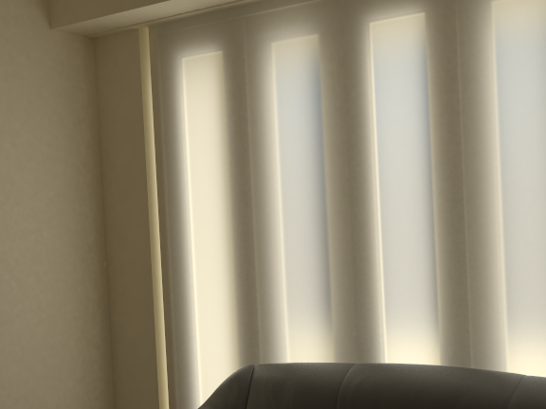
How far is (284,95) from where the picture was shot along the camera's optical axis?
13.1 feet

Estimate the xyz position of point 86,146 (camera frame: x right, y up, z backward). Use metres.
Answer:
(-1.03, 0.32, -4.67)

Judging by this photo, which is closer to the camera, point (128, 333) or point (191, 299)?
point (191, 299)

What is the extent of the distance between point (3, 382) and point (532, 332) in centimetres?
254

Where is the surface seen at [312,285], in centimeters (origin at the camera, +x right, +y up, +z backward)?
(18, -38, -392)

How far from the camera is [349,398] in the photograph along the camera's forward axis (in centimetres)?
336

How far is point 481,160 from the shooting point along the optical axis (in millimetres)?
3432

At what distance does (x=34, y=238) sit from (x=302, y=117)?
154 centimetres

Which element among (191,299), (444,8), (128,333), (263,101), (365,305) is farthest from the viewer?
(128,333)

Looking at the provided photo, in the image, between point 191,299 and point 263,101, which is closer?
point 263,101

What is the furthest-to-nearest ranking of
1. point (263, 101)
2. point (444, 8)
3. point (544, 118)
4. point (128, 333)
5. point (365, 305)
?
point (128, 333) → point (263, 101) → point (365, 305) → point (444, 8) → point (544, 118)

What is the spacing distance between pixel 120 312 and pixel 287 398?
58.2 inches

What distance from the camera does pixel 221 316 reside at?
4.25 meters

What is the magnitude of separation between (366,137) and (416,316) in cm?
82

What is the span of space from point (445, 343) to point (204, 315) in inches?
52.4

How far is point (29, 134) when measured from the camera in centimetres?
437

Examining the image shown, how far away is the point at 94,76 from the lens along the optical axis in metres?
4.75

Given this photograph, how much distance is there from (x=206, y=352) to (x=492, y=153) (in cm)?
181

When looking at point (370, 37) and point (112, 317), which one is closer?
point (370, 37)

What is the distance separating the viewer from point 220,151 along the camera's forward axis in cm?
423

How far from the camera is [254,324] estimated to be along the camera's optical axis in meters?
4.12

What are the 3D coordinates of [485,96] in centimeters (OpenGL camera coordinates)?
(87, 44, -342)

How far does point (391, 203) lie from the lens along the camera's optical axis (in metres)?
3.67
